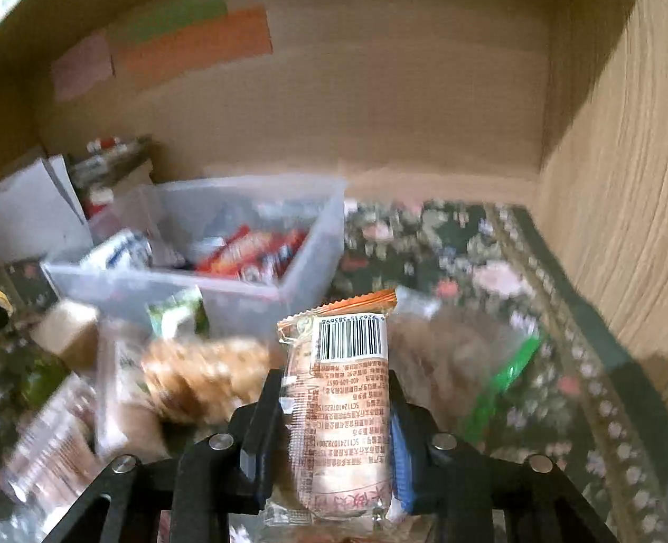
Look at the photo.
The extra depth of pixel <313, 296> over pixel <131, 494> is 180 mm.
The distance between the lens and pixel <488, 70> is 281 mm.
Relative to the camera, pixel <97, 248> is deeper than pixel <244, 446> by 205 mm.
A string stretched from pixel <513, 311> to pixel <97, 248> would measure 395 mm.
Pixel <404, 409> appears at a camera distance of 88 mm.
